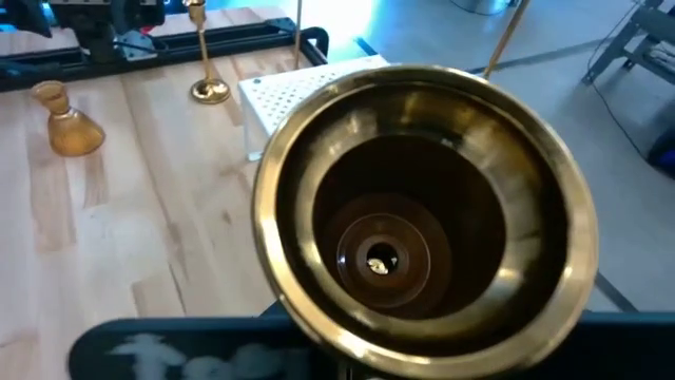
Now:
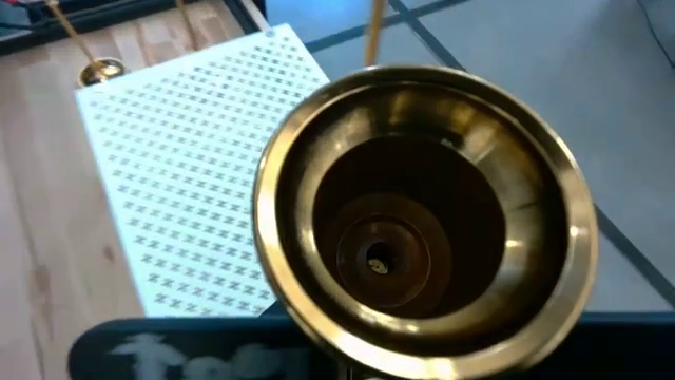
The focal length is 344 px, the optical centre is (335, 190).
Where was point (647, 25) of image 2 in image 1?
[605, 109]
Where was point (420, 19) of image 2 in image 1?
hidden
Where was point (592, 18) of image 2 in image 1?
[561, 99]
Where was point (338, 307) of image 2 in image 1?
on the gripper
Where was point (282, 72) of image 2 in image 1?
hidden
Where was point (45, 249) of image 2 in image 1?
[175, 211]
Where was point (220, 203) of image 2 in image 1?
hidden
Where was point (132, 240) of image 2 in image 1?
hidden
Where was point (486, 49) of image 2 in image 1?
hidden
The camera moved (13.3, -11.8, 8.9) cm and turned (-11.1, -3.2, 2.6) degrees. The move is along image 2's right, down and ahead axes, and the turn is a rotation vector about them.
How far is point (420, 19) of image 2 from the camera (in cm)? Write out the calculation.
In image 1: hidden, so can't triangulate
Depth by eye ≈ 187.1 cm
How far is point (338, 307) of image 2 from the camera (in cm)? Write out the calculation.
In image 1: it moves with the camera, so can't triangulate
Depth by eye ≈ 6.1 cm
